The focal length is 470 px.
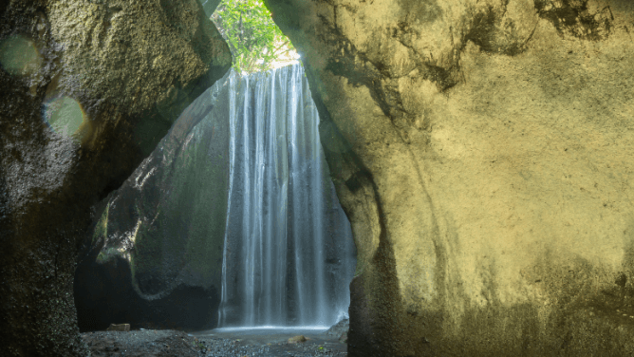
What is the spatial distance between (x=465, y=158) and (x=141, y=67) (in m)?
3.07

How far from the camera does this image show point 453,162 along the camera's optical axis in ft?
15.7

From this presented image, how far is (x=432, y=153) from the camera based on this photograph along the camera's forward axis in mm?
4890

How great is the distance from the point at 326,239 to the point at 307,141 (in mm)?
3021

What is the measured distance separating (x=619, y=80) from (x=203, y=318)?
11772 millimetres

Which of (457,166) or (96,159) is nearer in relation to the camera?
(96,159)

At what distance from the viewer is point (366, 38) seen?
5182 millimetres

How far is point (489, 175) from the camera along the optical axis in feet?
15.0

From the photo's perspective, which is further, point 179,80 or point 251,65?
point 251,65

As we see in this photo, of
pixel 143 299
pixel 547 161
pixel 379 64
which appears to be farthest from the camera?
pixel 143 299

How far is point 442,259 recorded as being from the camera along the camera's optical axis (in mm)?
4811

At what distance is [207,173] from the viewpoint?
1387 centimetres

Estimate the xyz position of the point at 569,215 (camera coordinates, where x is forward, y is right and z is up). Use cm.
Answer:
(410, 207, -30)

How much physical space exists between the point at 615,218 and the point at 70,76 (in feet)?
14.1

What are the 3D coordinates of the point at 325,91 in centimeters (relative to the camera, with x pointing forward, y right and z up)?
(561, 8, 102)

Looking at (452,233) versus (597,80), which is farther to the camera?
(452,233)

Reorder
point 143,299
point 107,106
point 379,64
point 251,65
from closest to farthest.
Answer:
point 107,106 → point 379,64 → point 143,299 → point 251,65

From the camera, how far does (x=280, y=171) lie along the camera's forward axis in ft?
47.7

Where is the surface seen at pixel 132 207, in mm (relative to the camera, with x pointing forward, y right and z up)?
(11643, -4678, -733)

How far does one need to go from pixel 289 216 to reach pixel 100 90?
11.0 meters

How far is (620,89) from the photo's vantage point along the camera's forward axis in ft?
12.5

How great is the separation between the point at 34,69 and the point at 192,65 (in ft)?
4.04

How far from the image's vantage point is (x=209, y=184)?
45.6 feet
